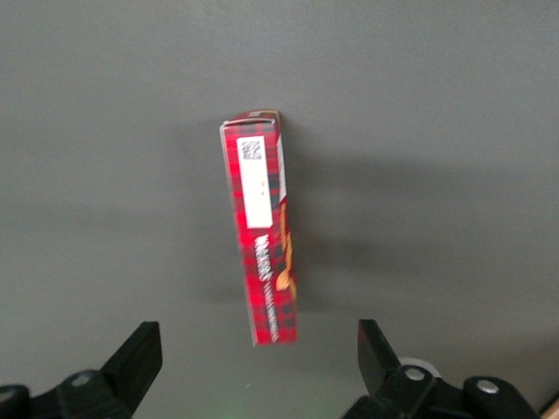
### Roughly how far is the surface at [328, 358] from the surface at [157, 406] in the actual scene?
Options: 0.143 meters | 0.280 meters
0.280 meters

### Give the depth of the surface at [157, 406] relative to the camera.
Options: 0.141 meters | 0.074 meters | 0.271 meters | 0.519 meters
0.519 meters

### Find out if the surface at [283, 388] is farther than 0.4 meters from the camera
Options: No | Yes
Yes

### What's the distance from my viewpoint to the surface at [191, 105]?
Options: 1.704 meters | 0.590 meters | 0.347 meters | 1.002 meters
0.347 meters

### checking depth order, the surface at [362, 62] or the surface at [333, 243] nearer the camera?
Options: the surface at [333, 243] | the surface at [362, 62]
the surface at [362, 62]

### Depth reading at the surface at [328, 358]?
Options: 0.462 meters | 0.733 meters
0.462 meters

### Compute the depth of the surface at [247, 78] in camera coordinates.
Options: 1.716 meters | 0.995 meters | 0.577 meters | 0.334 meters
0.334 meters

